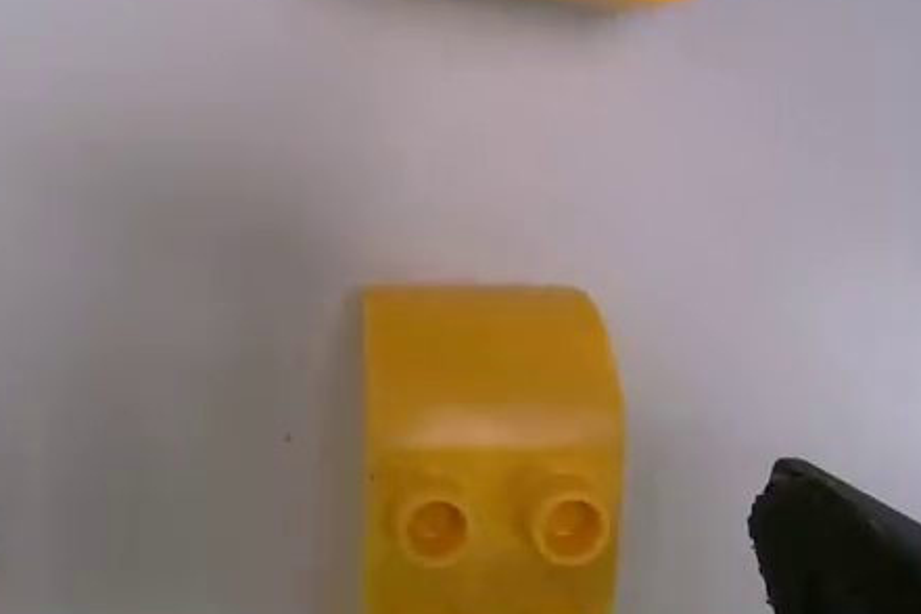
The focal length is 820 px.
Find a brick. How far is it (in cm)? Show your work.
Pixel: (493, 422)
Opposite edges: (365, 493), (624, 497)
Size in the image = sqrt((624 - 365)**2 + (497 - 493)**2) = 259 px
Actual size ~ 3.1 cm
Distance = focal length * actual size / size in the image = 820 * 3.1 / 259 = 9.8 cm
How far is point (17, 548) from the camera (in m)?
0.116
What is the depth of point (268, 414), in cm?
11.6
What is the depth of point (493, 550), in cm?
9.5
